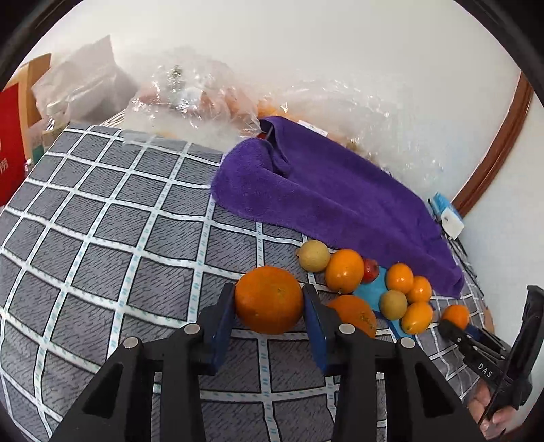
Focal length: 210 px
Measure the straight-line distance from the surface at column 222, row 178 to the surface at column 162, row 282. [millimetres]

93

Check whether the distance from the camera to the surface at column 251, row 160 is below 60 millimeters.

No

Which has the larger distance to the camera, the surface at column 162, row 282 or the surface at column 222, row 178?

surface at column 222, row 178

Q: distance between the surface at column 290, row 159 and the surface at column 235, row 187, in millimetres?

135

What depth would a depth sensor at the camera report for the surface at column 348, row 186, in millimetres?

283

